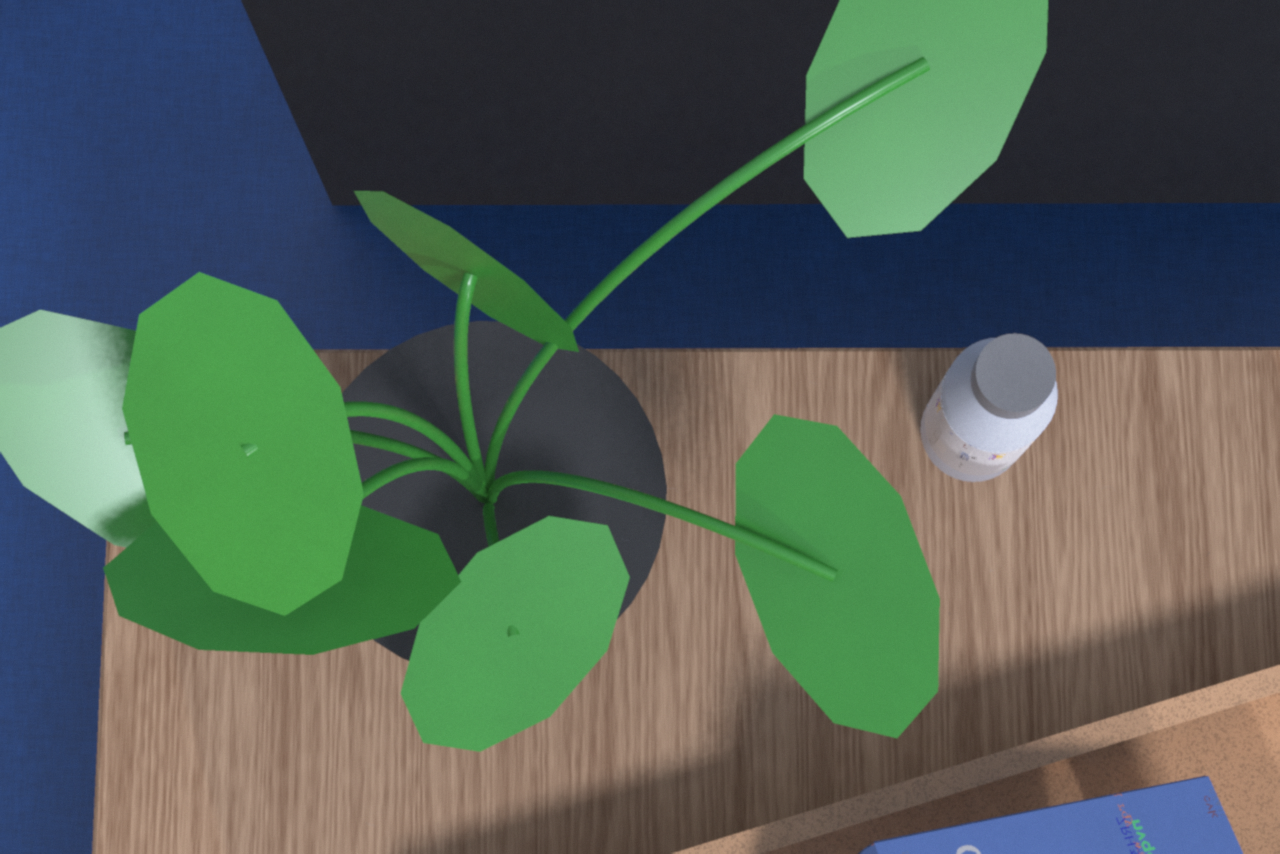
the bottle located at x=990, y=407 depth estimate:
0.822 meters.
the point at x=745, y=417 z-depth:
0.926 meters.
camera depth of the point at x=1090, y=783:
0.892 meters.
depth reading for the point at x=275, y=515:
0.554 meters.
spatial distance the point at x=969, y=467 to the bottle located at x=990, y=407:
0.074 meters.
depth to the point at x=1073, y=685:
0.903 meters.
